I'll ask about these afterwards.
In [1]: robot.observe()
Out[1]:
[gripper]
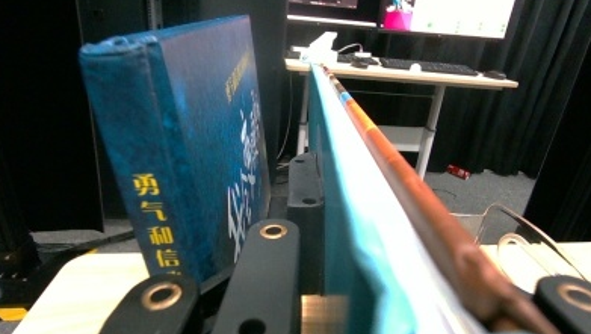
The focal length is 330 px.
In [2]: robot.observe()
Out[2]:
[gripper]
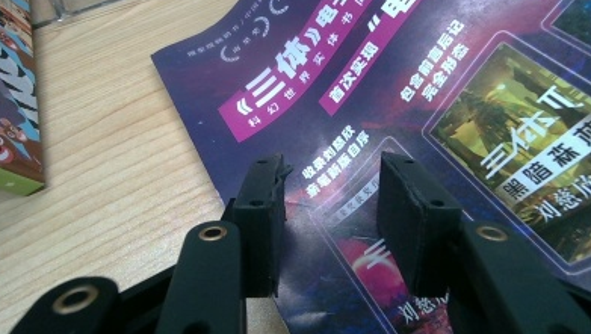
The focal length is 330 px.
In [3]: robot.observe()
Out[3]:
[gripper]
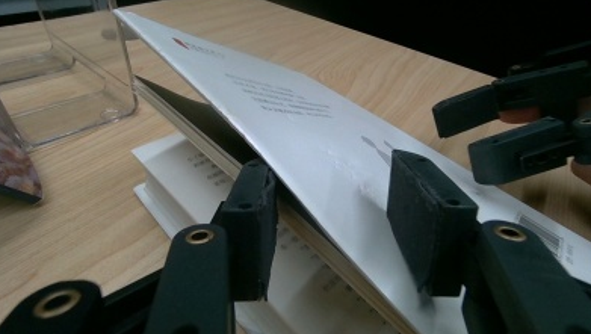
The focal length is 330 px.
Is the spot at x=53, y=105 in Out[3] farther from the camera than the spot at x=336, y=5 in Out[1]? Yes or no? No
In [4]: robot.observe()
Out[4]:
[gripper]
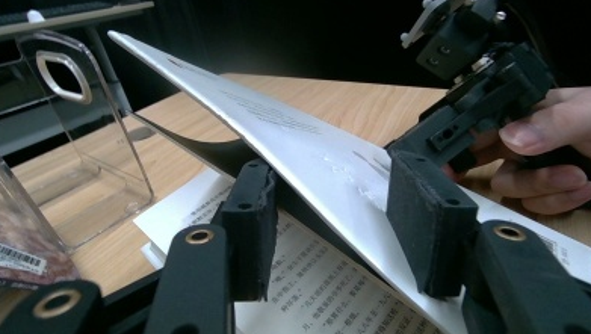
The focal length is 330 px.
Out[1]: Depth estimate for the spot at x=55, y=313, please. 0.3 meters
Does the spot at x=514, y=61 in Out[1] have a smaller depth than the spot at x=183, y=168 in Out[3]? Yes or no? No
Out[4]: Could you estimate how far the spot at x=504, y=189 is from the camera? 0.2 meters
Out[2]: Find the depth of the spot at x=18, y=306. 0.1 meters
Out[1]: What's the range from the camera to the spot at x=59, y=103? 1.0 meters
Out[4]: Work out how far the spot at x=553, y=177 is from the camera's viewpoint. 0.2 meters
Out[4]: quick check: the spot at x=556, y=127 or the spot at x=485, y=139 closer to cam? The spot at x=556, y=127
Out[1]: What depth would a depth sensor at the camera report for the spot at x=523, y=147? 2.3 meters
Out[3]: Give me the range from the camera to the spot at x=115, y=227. 0.2 meters
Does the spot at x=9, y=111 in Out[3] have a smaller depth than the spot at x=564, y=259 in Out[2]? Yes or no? No
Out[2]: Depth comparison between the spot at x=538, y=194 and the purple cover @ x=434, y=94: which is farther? The purple cover @ x=434, y=94
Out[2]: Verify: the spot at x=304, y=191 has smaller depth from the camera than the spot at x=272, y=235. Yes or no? No
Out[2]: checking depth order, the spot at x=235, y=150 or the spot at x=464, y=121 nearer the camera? The spot at x=464, y=121
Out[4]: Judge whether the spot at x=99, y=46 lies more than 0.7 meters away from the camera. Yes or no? Yes
